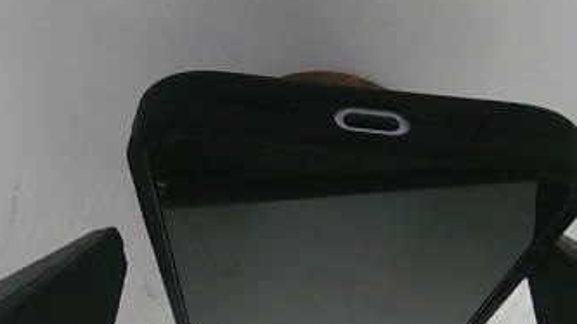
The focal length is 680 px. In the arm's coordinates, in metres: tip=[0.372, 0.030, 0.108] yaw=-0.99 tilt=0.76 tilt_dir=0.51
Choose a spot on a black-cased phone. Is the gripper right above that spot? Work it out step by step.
Black-cased phone: pixel (345, 278)
Where the gripper would land: (324, 244)
Gap right in the image ≈ 0.004 m
Gap up in the image ≈ -0.005 m
Image right, in the arm's axes = (cos(yaw), sin(yaw)) = (cos(-0.99), sin(-0.99)) = (0.549, -0.836)
Image up, in the arm's axes = (-sin(yaw), cos(yaw)) = (0.836, 0.549)
Move = gap right × image right + gap up × image up = 0.004 × (0.549, -0.836) + (-0.005) × (0.836, 0.549) = (-0.002, -0.006) m
Goal = tip + move = (0.372, 0.030) + (-0.002, -0.006) = (0.370, 0.024) m
Distance to move = √((-0.002)² + (-0.006)²) = 0.006 m
Lined up (within 0.02 m)? 0.006 < 0.02, so yes
